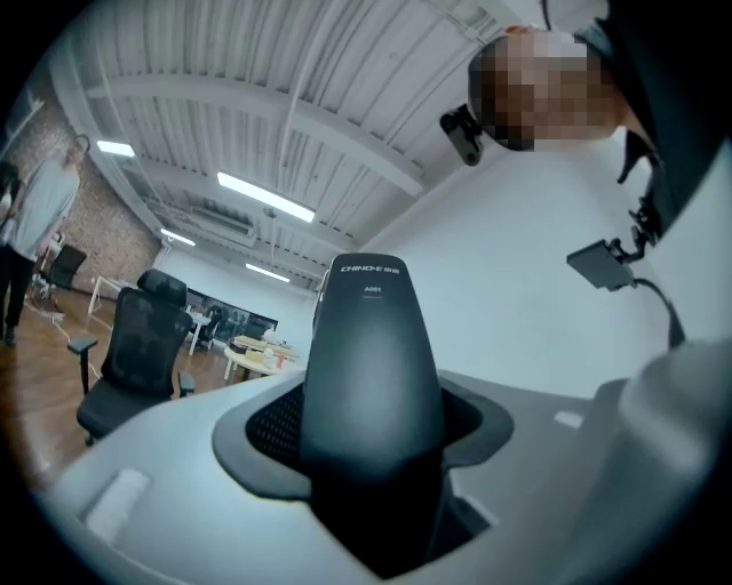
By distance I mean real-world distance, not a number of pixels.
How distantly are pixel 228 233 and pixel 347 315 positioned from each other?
408.6cm

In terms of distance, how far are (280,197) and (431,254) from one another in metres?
1.576

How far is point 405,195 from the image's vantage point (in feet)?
6.038

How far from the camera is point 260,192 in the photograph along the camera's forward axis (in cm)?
149.0

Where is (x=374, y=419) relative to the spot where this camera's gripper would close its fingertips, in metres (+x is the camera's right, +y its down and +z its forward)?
(-0.004, 0.000, -0.050)

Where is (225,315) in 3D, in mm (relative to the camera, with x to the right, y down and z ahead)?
(-3975, 741, 4092)

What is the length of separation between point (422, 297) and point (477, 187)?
0.977m

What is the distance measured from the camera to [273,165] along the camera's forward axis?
1797 mm

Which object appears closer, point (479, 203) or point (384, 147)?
point (479, 203)

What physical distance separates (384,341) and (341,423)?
0.040 meters

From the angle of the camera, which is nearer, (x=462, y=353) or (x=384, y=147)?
(x=462, y=353)

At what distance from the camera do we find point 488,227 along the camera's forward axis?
0.935 m

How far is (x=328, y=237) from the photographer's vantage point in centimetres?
277.6

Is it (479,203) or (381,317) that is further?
(479,203)

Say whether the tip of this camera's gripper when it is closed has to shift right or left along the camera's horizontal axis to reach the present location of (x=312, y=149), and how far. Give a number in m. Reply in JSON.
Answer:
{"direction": "left", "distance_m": 0.596}

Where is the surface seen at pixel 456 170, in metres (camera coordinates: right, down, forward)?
(0.756, -0.991, 1.162)

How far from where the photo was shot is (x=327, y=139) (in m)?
1.177

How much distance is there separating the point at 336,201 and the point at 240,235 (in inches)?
84.79

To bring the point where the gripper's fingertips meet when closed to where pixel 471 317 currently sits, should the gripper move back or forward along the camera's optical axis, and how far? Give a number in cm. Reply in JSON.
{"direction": "forward", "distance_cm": 75.4}

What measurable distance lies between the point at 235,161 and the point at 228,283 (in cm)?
351.3

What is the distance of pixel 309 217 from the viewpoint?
177.2 cm

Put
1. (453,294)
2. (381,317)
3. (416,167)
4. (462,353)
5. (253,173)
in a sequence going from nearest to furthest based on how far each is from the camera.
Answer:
(381,317) < (462,353) < (453,294) < (416,167) < (253,173)

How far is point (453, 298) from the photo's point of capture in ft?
3.371

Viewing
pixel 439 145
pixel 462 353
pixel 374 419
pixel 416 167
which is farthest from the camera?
pixel 416 167

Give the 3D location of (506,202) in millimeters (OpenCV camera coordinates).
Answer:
(895, -558, 849)

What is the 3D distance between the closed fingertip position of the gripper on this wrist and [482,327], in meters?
0.914

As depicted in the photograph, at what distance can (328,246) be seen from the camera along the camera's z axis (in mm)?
2855
